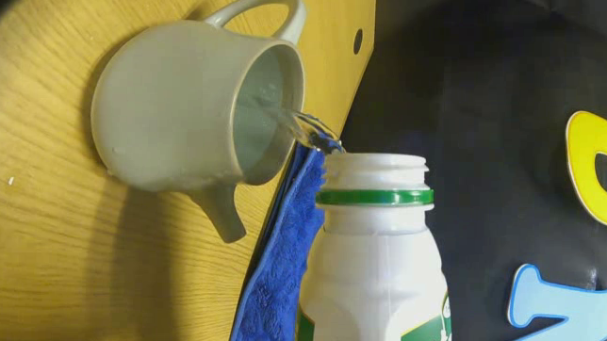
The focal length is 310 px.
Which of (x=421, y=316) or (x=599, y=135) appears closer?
(x=421, y=316)

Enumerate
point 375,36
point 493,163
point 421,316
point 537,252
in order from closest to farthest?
point 421,316, point 537,252, point 493,163, point 375,36

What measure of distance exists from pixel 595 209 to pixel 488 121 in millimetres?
280

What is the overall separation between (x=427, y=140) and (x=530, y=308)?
0.364m

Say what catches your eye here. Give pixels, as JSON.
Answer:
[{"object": "open white teapot", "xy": [189, 111]}, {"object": "white water bottle", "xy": [374, 317]}, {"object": "blue cloth coaster", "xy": [279, 262]}]

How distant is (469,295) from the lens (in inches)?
14.02

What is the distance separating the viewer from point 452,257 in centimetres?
38.8

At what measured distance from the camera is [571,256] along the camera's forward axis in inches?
12.87

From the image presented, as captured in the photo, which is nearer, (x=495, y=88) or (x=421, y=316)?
(x=421, y=316)

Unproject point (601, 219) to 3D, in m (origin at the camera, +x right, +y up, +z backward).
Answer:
(0.526, -0.070, -0.333)

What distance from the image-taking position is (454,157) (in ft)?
1.492

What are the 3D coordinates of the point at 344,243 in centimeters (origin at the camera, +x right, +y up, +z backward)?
(1.2, -2.4, -8.5)

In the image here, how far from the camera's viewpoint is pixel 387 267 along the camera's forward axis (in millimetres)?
78

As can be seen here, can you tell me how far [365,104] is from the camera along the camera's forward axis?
53.9 centimetres

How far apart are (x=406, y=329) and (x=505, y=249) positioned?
1.365 feet

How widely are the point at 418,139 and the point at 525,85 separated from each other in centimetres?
26.5

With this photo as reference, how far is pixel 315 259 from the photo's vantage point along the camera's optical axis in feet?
0.301

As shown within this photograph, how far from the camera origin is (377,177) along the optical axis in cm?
8.5
